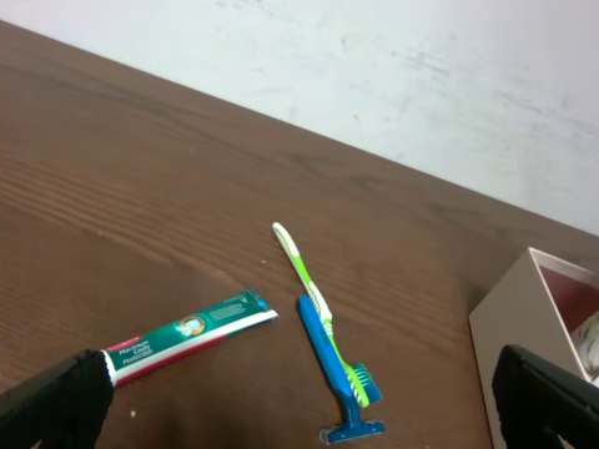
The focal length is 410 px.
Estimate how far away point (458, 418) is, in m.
0.290
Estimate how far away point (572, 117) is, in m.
0.538
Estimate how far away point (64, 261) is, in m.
0.291
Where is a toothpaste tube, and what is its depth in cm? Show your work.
Location: (155, 349)
Endpoints: (181, 319), (195, 351)
Apparent span = √((195 - 181)² + (351 - 319)²) = 35 px
Actual span ≈ 2.2 cm
Depth = focal length × actual span / apparent span = 410 × 2.2 / 35 = 25.8 cm
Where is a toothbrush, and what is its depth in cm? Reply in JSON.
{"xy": [362, 386], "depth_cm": 27.2}
